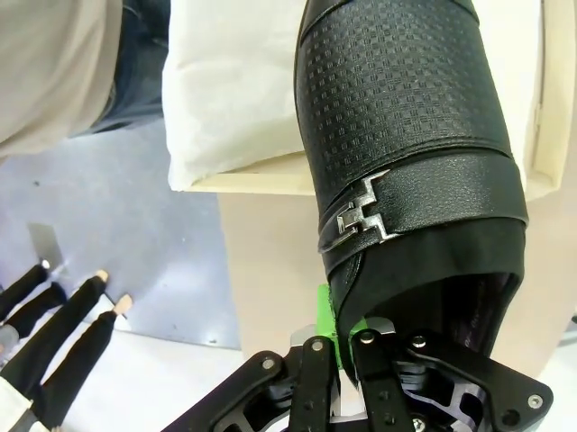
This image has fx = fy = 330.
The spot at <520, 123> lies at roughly 11.6 inches from the camera.
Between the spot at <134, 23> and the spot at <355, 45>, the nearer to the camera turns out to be the spot at <355, 45>.
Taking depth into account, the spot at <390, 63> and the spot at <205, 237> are 58.1 inches apart.
